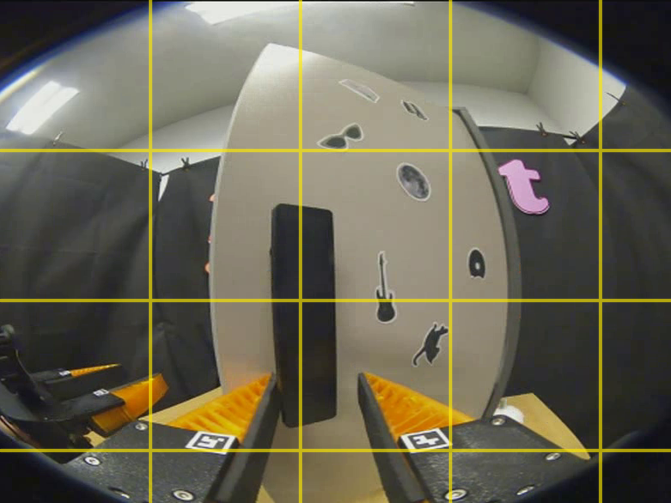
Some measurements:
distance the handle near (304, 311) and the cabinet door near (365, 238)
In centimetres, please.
~8.2cm
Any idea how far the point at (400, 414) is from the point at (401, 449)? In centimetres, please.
~2.9cm
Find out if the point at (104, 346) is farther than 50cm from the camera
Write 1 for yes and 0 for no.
1
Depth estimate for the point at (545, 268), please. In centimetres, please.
~76.8cm
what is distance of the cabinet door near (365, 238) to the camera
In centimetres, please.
~20.0cm
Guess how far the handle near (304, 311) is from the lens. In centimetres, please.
~14.7cm
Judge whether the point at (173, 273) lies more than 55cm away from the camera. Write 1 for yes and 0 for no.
1
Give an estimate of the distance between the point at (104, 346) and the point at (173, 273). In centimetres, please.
~49.7cm
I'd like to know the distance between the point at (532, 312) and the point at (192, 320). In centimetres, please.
~134.5cm
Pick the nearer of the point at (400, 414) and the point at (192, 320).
the point at (400, 414)
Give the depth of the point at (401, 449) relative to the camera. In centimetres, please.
~6.2cm
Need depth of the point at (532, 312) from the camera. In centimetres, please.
~76.3cm
